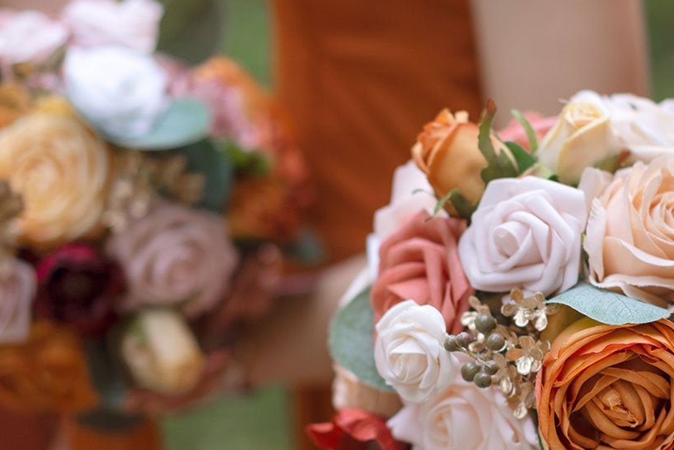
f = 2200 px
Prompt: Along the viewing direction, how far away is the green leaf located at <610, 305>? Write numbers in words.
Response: Ninety-five centimetres

